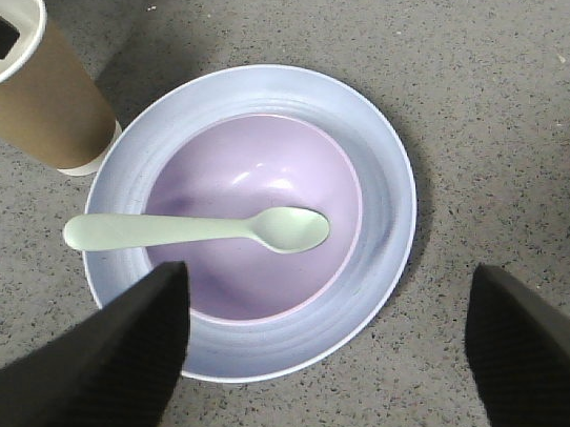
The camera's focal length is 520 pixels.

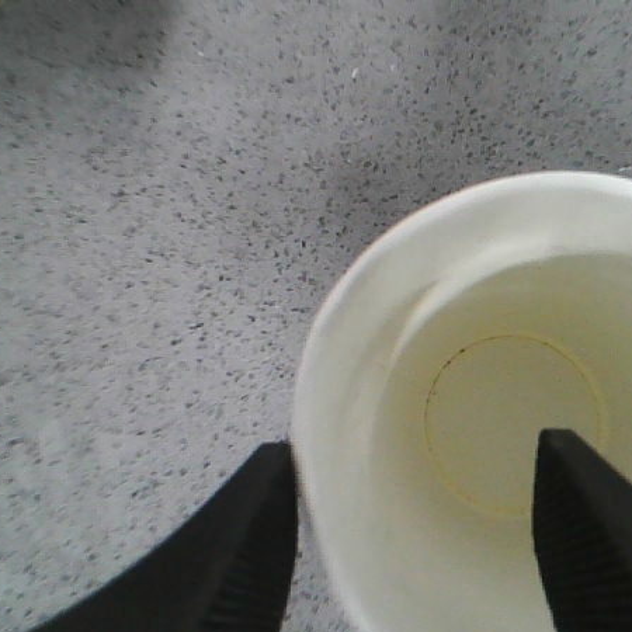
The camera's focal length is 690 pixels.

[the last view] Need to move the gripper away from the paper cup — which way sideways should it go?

left

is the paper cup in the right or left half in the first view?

left

